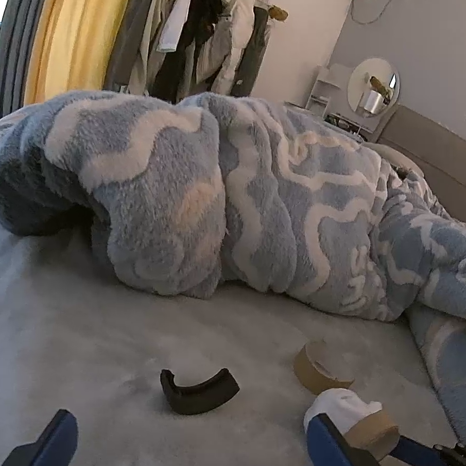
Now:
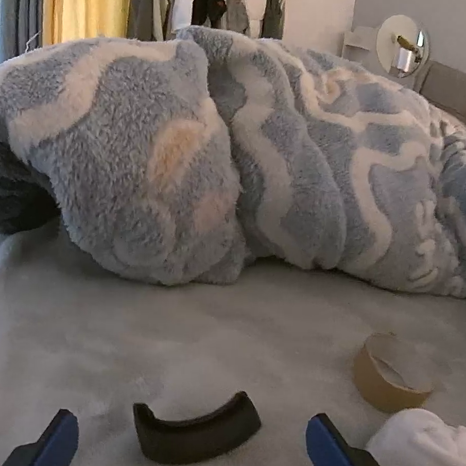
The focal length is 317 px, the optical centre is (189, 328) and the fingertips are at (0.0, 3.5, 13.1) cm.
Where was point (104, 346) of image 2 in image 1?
[124, 336]
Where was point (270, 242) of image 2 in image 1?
[239, 270]
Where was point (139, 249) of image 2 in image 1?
[155, 267]
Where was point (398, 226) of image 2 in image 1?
[335, 265]
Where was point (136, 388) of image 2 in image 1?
[150, 366]
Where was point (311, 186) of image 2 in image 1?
[275, 233]
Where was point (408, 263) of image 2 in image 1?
[340, 293]
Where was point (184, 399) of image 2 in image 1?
[185, 375]
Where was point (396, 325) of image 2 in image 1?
[328, 338]
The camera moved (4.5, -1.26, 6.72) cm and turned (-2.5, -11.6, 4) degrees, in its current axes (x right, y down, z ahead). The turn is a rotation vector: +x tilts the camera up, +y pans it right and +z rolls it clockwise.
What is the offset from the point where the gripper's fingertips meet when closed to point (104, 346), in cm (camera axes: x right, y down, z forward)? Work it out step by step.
Same point in image 1: (124, 336)
Lens distortion: small
With the camera's turn undone = (124, 336) rotated by (2.5, 11.6, -4) degrees = (189, 324)
Shift in x = 189 − 104 = 85 px
Pixels from centre = 189 − 189 = 0 px
Depth = (focal length × move right − pixels from centre × move ahead) / shift = (317 × 4.5 − 0 × 6.72) / 85 = (1426.5 − 0) / 85 = 1426.5 / 85 = 16.8 cm
Right of the camera = (x − centre x) × depth / focal length = (104 − 189) × 16.8 / 317 = -4.5 cm
Down from the camera = (y − centre y) × depth / focal length = (346 − 328) × 16.8 / 317 = 1.0 cm
Offset = (right, down, depth) − fingertips = (-4.5, 1.0, 16.8) − (0.0, 3.5, 13.1) = (-4.5, -2.5, 3.7) cm
If I closed now, would that point be between the fingertips? no
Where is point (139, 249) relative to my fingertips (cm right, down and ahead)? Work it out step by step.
Same point in image 1: (155, 267)
Lens distortion: small
With the camera's turn undone = (155, 267) rotated by (2.5, 11.6, -4) degrees = (215, 253)
Shift in x = 215 − 139 = 76 px
Pixels from centre = 215 − 189 = 26 px
Depth = (focal length × move right − pixels from centre × move ahead) / shift = (317 × 4.5 − 26 × 6.72) / 76 = (1426.5 − 174.72) / 76 = 1251.78 / 76 = 16.5 cm
Right of the camera ≈ -2.7 cm
Down from the camera ≈ -4.3 cm
Offset = (right, down, depth) − fingertips = (-2.7, -4.3, 16.5) − (0.0, 3.5, 13.1) = (-2.7, -7.8, 3.4) cm
If I closed now, would that point be between the fingertips? no
